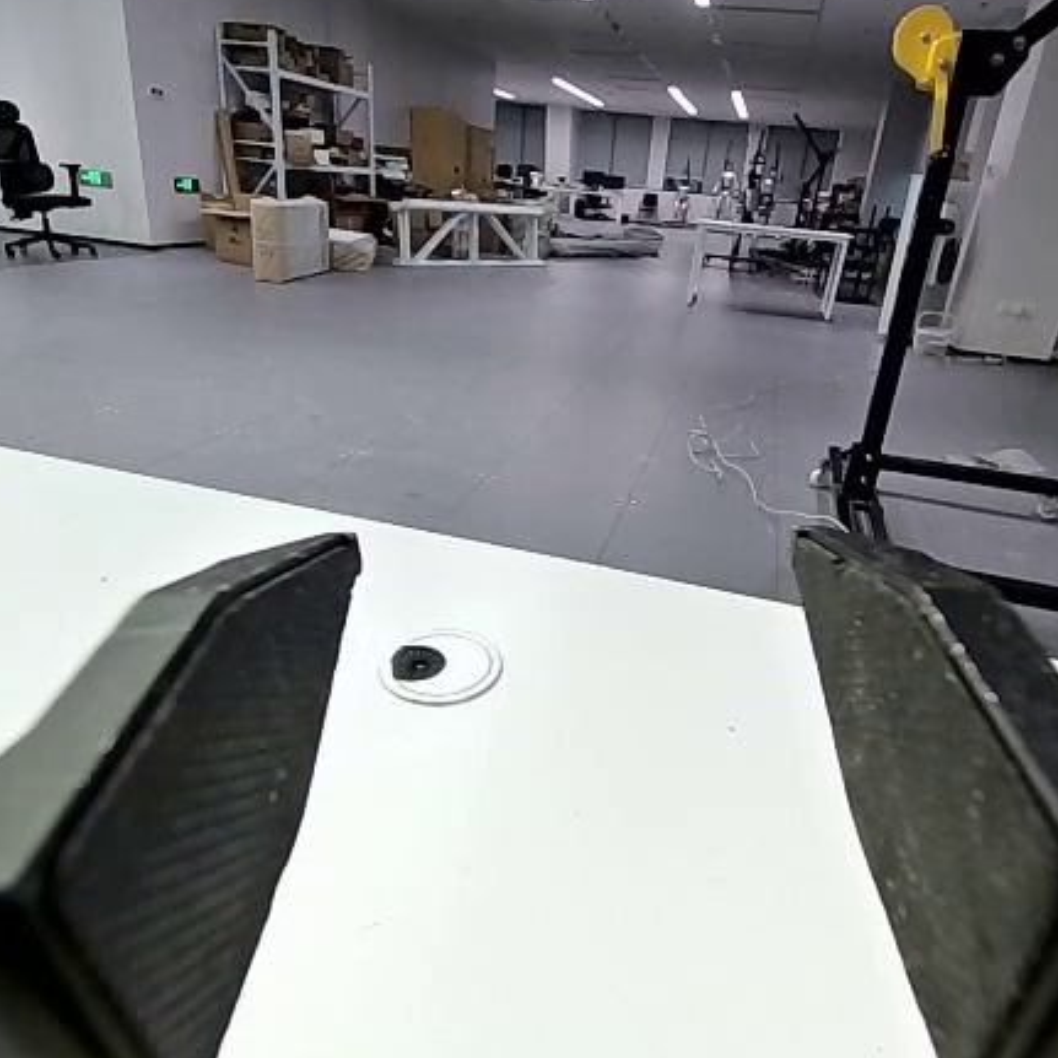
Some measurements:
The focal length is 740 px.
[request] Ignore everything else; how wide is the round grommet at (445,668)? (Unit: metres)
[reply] approximately 0.061 metres
